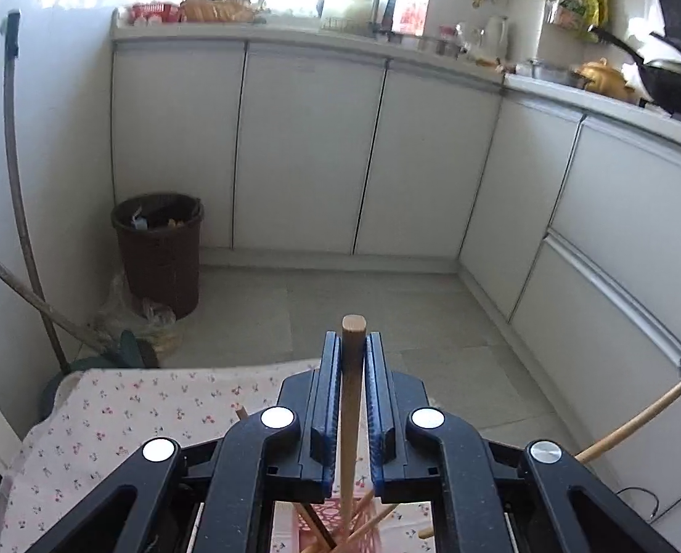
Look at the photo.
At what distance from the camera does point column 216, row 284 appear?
119.9 centimetres.
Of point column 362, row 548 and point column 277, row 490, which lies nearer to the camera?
Point column 277, row 490.
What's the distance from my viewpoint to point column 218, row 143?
102.2 centimetres.
